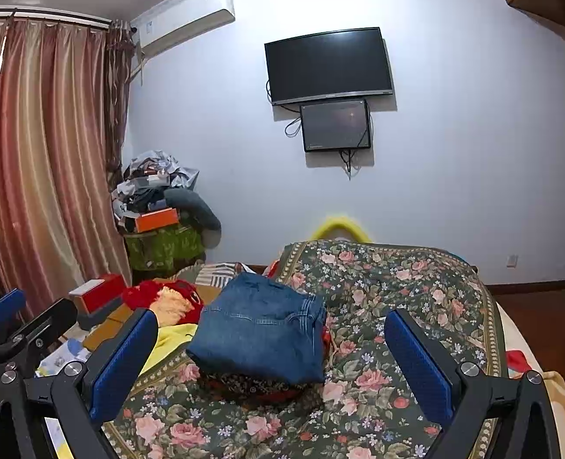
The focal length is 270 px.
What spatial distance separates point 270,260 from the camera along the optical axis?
73.53 inches

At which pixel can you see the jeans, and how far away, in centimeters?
(261, 331), 46.9 centimeters

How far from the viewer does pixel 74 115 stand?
4.330 feet

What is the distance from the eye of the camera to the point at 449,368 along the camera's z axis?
6.7 centimetres

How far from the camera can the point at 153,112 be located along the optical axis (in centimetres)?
184.2

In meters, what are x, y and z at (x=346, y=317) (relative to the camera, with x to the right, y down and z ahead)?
(0.182, 0.246, 0.710)

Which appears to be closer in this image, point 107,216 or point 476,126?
point 476,126

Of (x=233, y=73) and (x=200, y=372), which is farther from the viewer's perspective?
(x=233, y=73)

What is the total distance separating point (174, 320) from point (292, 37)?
1614 mm

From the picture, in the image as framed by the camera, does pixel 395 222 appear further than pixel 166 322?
Yes

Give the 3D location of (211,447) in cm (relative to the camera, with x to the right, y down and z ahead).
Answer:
(-10.9, 35.3, 31.6)

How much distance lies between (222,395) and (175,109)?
76.75 inches

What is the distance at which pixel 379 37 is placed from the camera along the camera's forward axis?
1178 millimetres

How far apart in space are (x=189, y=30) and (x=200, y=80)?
447 millimetres

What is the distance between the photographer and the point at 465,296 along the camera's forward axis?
2.078ft

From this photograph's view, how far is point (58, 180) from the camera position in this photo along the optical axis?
128.5 cm

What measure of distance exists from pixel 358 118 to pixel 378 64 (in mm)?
355

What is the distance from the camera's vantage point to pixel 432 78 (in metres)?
1.210
